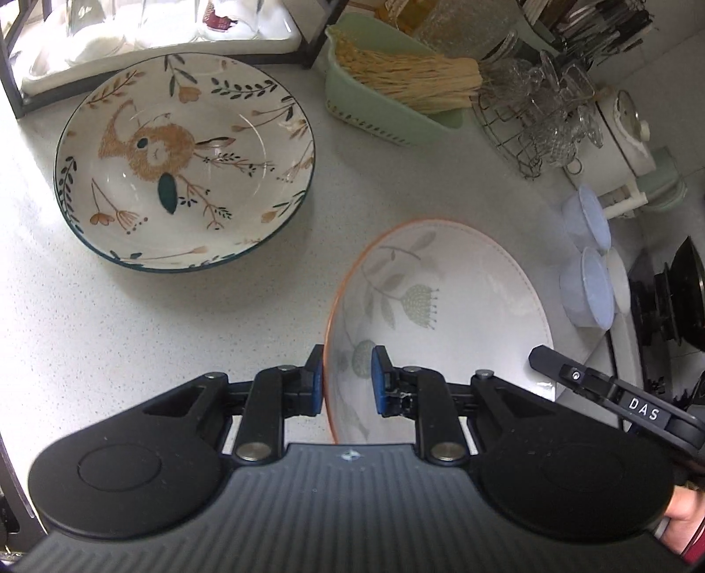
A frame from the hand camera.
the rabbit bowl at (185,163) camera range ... 8 inches.
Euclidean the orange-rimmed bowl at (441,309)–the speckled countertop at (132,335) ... 8 inches.
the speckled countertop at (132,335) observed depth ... 6 inches.
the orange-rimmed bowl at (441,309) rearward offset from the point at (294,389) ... 5 inches.
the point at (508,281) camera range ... 9 inches.
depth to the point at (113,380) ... 6 inches.
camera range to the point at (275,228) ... 8 inches.
